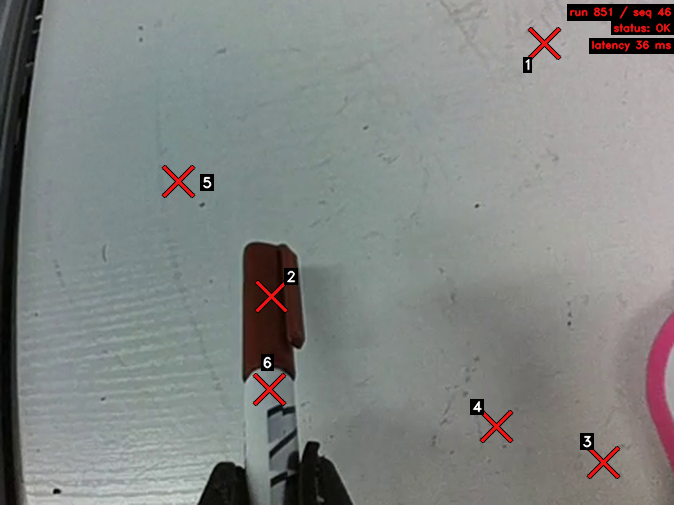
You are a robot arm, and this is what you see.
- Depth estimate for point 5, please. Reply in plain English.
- Point 5 has a depth from the camera of 18.2 cm.
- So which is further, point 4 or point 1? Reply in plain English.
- For point 4 versus point 1, the deeper object is point 1.
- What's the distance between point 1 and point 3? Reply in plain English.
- The distance from point 1 to point 3 is 16.8 cm.
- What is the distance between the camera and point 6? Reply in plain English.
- The distance from the camera to point 6 is 10.2 cm.
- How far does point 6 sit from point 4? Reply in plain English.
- The distance from point 4 to point 6 is 8.9 cm.
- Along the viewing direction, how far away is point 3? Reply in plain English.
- Seen from the camera, point 3 lies at a depth of 15.6 cm.
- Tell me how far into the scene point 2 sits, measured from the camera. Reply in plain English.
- Looking through the camera, point 2 is about 12.4 cm away.
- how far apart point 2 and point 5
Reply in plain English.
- The actual distance between point 2 and point 5 is close to 7.8 cm.
